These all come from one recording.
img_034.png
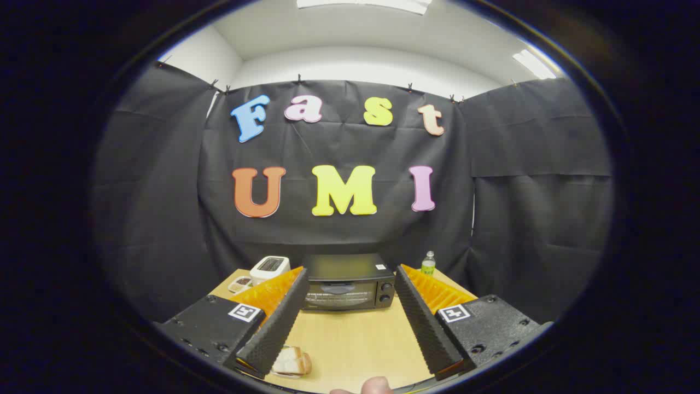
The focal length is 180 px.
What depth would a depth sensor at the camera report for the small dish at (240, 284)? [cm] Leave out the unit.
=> 58.7
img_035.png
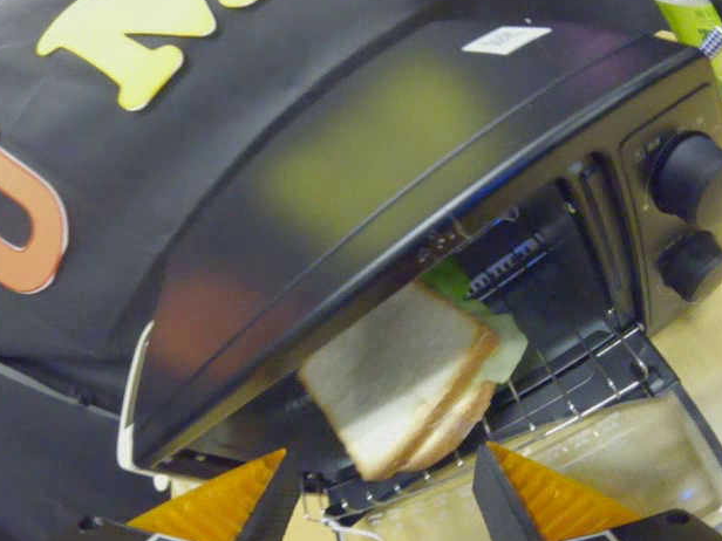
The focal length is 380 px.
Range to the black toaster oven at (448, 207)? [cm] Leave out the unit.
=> 9.0
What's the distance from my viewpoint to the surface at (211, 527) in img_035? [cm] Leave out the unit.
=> 7.5
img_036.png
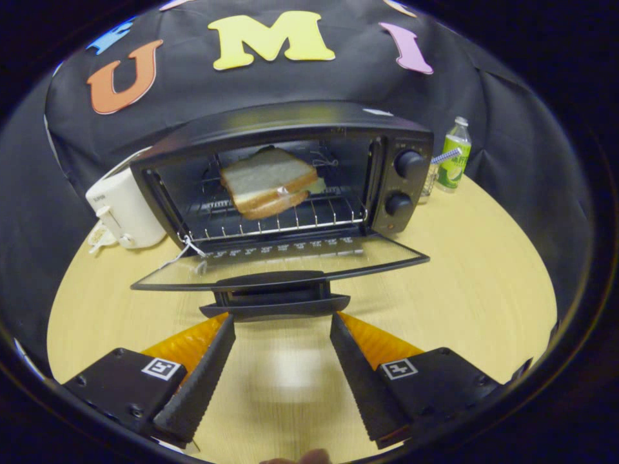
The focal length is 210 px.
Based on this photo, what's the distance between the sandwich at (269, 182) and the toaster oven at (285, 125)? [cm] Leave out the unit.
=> 7.9
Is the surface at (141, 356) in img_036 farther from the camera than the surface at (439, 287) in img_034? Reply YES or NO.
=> NO
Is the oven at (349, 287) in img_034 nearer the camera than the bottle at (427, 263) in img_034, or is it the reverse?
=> oven
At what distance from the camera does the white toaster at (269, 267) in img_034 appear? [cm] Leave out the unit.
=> 60.0
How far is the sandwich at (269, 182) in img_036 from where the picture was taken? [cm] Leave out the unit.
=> 22.6
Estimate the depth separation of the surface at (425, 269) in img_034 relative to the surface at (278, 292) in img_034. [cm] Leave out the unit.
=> 56.2
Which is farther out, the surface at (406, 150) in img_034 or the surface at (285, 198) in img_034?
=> surface at (406, 150) in img_034
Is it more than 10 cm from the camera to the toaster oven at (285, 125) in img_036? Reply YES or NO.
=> YES
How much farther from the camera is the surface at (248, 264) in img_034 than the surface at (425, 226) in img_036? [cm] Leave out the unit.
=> 48.7
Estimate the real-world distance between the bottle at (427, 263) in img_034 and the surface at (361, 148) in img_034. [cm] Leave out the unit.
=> 79.3
